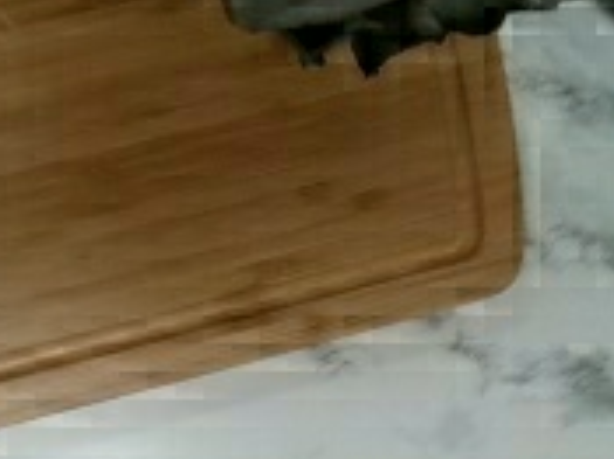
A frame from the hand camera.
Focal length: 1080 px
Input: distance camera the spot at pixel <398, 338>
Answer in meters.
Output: 0.402
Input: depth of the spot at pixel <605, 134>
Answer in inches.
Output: 17.2
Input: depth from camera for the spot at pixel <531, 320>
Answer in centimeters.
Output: 41.5
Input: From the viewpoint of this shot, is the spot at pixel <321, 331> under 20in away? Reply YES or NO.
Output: YES
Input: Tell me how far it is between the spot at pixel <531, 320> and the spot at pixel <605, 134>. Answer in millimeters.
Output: 79
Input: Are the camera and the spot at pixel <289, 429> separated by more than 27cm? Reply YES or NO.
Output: YES
